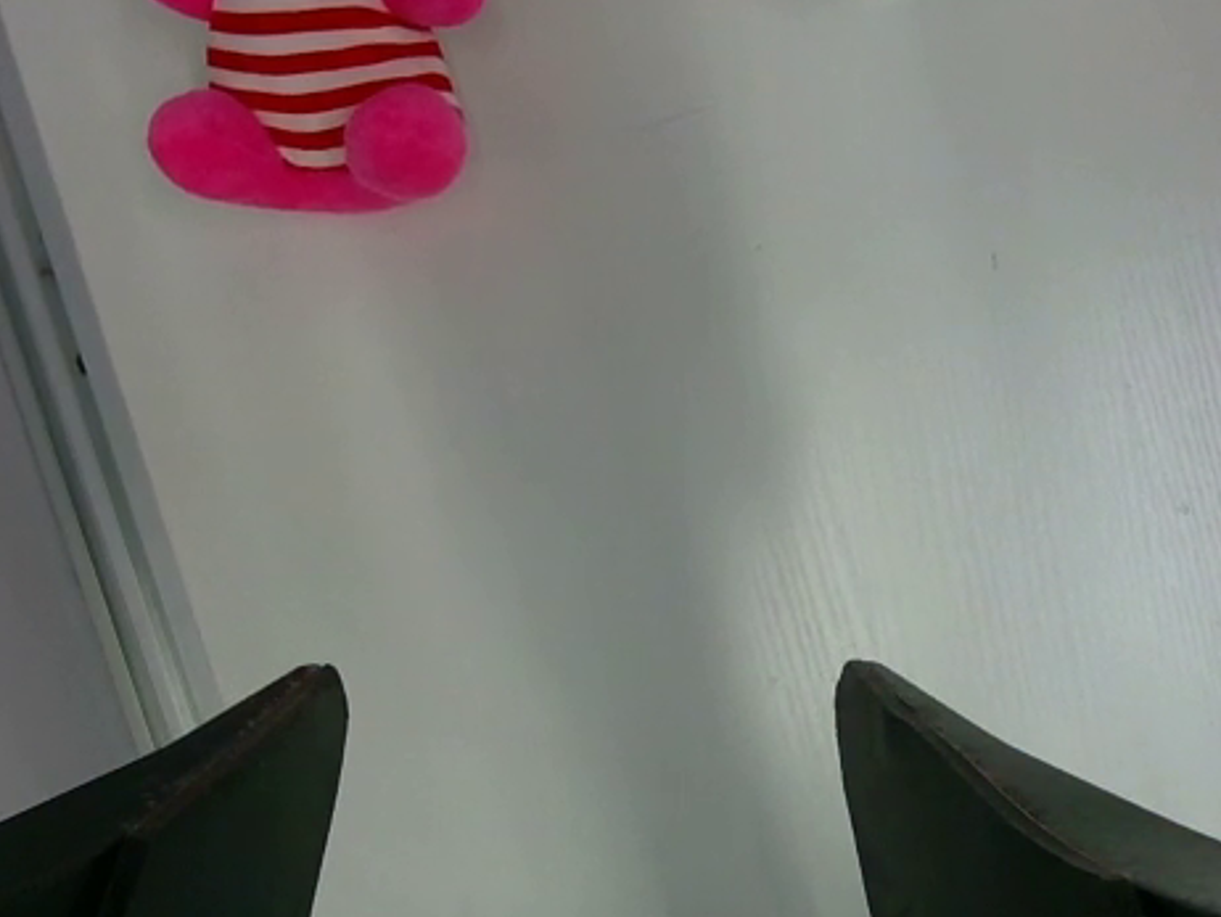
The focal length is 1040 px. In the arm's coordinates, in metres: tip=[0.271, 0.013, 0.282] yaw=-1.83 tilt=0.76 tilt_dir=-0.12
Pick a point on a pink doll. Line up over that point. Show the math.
Pink doll: pixel (329, 109)
Spot straight below the gripper: (685, 529)
Offset right in the image ≈ -0.115 m
Offset up in the image ≈ 0.146 m
Image right, in the arm's axes = (cos(yaw), sin(yaw)) = (cos(-1.83), sin(-1.83)) = (-0.256, -0.967)
Image up, in the arm's axes = (-sin(yaw), cos(yaw)) = (0.967, -0.256)
Move = offset right × image right + offset up × image up = -0.115 × (-0.256, -0.967) + 0.146 × (0.967, -0.256) = (0.171, 0.074) m
Goal = tip + move = (0.271, 0.013) + (0.171, 0.074) = (0.442, 0.087) m
Distance to move = √(0.171² + 0.074²) = 0.186 m
Lined up before the move (within 0.02 m)? 0.186 ≥ 0.02, so no
